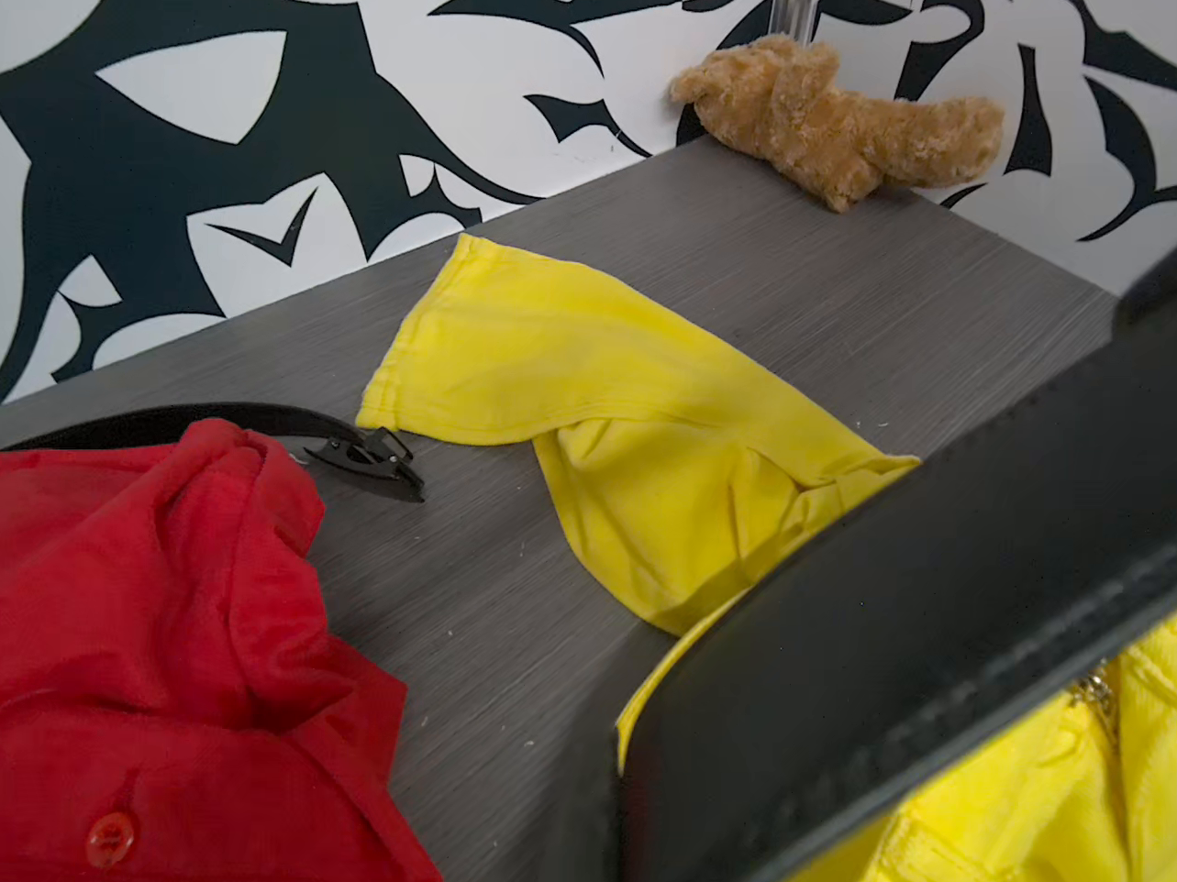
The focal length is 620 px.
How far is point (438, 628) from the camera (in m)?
0.332
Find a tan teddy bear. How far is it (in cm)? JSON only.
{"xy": [838, 138], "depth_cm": 57.7}
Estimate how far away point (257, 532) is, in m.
0.247
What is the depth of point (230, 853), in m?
0.201
